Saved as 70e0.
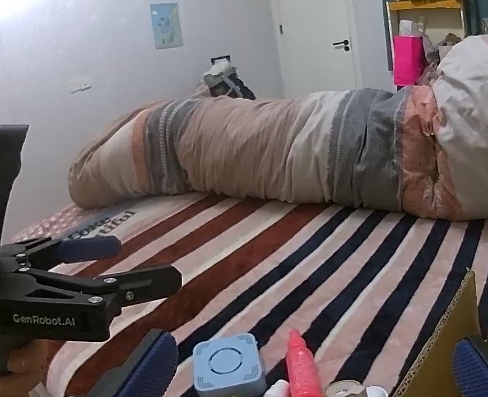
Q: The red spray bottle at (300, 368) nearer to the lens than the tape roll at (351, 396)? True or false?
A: False.
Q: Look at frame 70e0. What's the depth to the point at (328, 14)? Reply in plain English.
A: 302.2 centimetres from the camera.
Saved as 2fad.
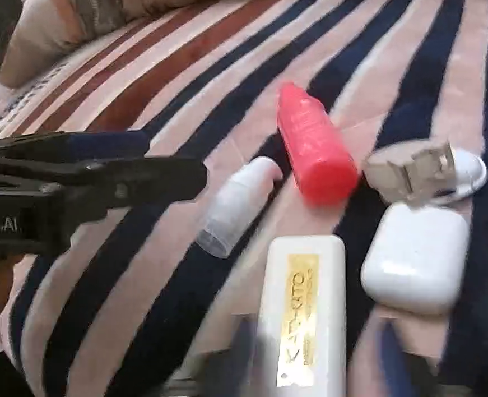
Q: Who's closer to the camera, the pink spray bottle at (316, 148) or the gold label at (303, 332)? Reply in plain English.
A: The gold label, by the look of it.
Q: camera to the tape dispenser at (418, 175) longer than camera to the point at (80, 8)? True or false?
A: False.
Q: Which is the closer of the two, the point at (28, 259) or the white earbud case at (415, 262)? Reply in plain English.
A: The white earbud case at (415, 262) is the nearer one.
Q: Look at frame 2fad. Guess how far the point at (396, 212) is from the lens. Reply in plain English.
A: 14.4 centimetres from the camera.
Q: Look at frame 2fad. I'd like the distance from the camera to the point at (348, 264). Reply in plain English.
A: The depth is 15.3 centimetres.
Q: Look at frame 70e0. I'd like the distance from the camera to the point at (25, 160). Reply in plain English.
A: The depth is 201.8 centimetres.
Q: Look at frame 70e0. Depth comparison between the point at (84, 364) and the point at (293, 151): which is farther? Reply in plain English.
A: It's the point at (293, 151).
